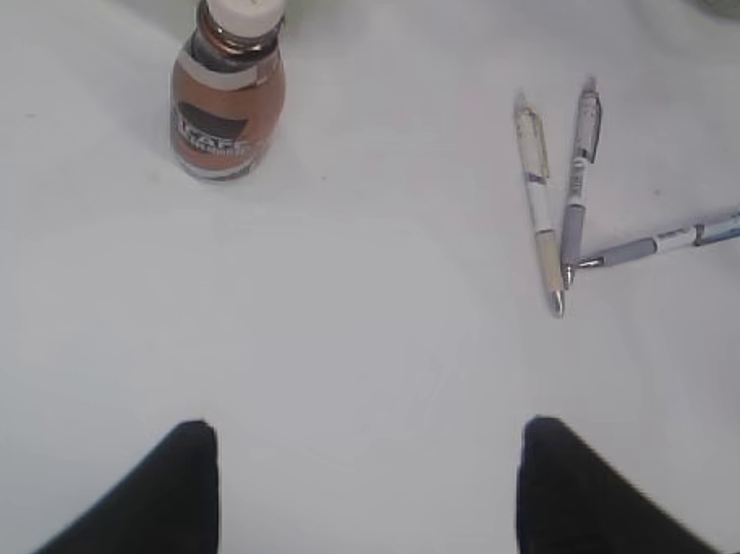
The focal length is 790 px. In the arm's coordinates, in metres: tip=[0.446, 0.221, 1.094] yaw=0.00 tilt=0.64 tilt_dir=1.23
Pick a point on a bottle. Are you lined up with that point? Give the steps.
Bottle: pixel (227, 81)
Spot straight below the gripper: (209, 460)
Gap right in the picture ≈ -0.009 m (measured in the arm's xy plane; from this camera angle, the point appears right of the landing spot)
Gap up in the picture ≈ 0.169 m
Picture right, in the arm's axes = (cos(yaw), sin(yaw)) = (cos(0.00), sin(0.00)) = (1.000, 0.000)
Picture up, in the arm's axes = (-sin(yaw), cos(yaw)) = (0.000, 1.000)
Move = gap right × picture right + gap up × picture up = -0.009 × (1.000, 0.000) + 0.169 × (0.000, 1.000) = (-0.009, 0.169) m
Target = tip + move = (0.446, 0.221) + (-0.009, 0.169) = (0.437, 0.390) m
Length of the move = √((-0.009)² + 0.169²) = 0.169 m
Lined up (within 0.02 m)? 0.169 ≥ 0.02, so no
